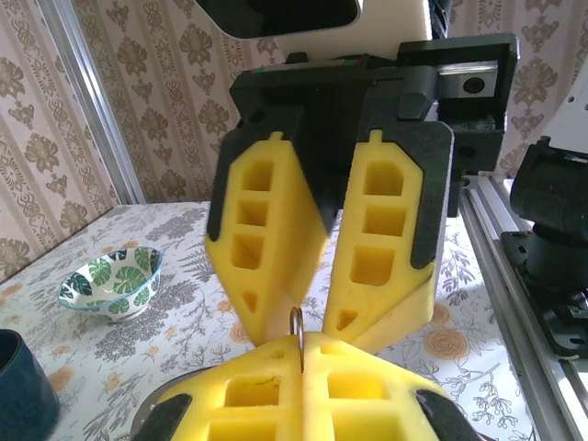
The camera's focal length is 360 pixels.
Q: Before I pick it up, is the leaf-patterned bowl wider than 7 inches? (yes/no)
A: no
Q: From this vantage point, how far off is the glossy blue mug?
A: 11.5 inches
